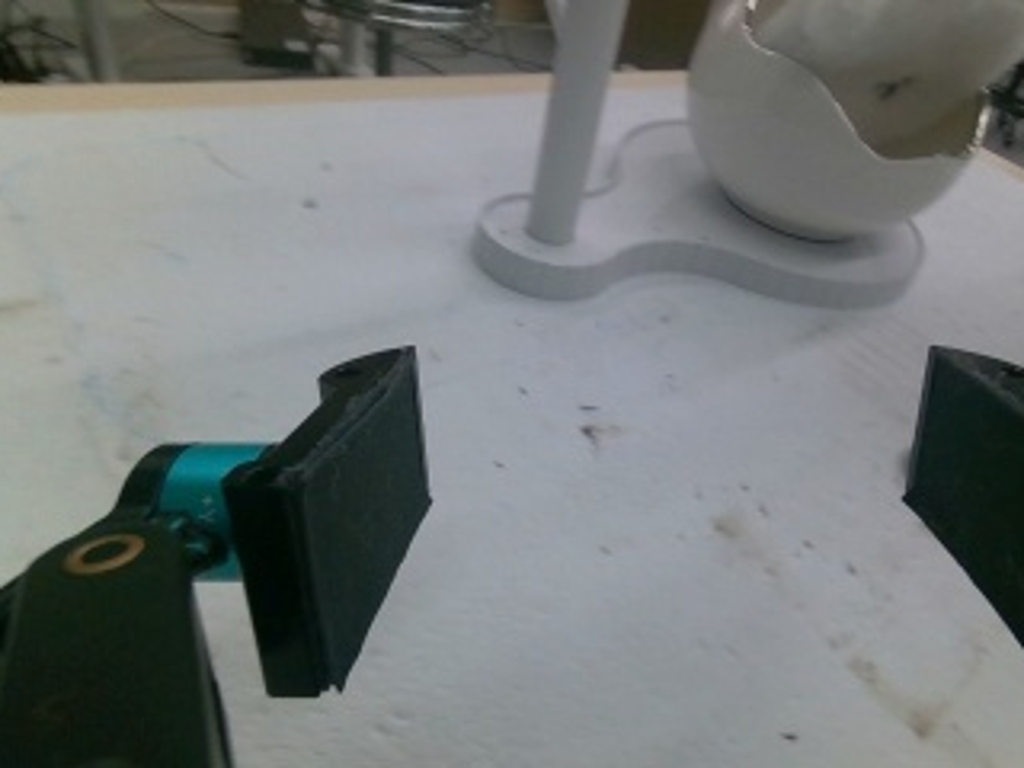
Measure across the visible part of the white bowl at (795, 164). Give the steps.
Real size: about 12.1 cm
Edge pixels: (690, 90), (948, 187)
Size in pixels = sqrt((948 - 690)^2 + (187 - 90)^2) = 276 px
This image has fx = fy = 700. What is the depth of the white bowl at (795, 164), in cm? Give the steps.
Distance = focal length * real size / size in pixels = 700 * 12.1 / 276 = 30.7 cm
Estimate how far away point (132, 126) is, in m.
0.292
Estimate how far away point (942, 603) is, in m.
0.205
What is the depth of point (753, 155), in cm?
30.1
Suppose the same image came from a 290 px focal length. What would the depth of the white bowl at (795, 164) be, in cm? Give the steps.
Distance = focal length * real size / size in pixels = 290 * 12.1 / 276 = 12.7 cm
